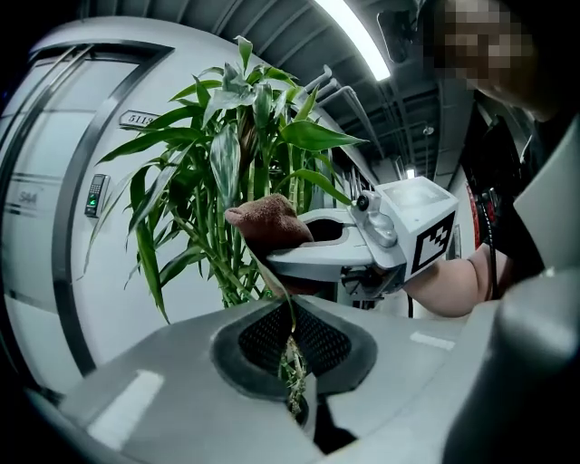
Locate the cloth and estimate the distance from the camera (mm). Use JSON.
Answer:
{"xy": [267, 227], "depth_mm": 110}

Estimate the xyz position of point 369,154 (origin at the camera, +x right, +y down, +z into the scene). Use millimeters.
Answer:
(1671, -1581, 2436)

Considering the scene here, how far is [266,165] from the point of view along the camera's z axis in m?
0.289

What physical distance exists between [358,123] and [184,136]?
2.586 metres

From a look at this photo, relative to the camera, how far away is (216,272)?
0.303 m

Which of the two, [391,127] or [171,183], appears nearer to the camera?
[171,183]

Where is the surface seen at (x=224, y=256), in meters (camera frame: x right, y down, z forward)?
(-0.153, 0.062, 0.297)

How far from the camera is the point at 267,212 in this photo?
0.350 ft

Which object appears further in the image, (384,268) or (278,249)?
(278,249)

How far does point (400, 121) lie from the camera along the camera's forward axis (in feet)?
5.060

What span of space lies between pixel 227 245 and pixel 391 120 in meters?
2.879

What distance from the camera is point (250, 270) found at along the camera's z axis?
0.303m

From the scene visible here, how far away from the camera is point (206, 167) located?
1.006 feet

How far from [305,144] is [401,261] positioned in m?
0.250

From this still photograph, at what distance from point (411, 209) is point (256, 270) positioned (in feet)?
0.979

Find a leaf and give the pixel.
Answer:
(290, 374)

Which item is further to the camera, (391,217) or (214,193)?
(214,193)

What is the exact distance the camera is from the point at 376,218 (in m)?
0.123

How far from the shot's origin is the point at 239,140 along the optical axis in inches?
8.10
